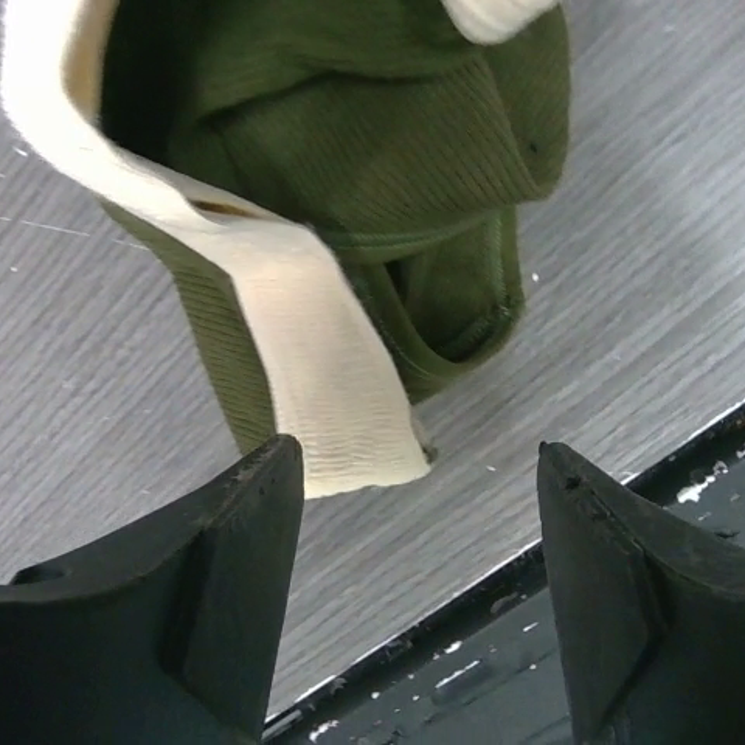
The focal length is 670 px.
**Given the gripper's current pointing direction, how far ahead of the fingertips is the ribbed green fabric located at (325, 104)?
1) 89 mm
2) 22 mm
3) 44 mm**
3

**How far sideways must you move the gripper to be aligned with the ribbed green fabric located at (325, 104)?**
left: 18 mm

